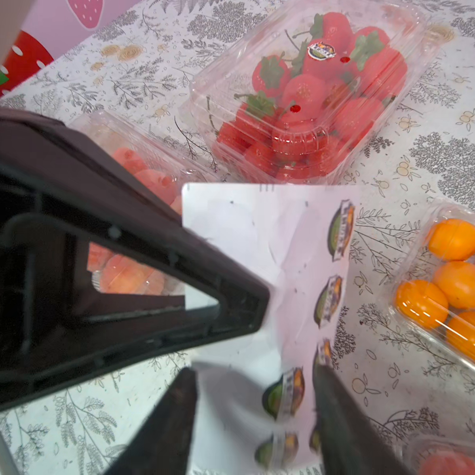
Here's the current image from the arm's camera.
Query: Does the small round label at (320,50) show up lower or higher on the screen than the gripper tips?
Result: higher
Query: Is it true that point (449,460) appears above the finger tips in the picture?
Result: no
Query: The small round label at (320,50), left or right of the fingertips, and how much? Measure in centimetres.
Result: 5.2 cm right
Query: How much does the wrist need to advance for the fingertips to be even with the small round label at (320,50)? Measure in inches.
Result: 7.7 in
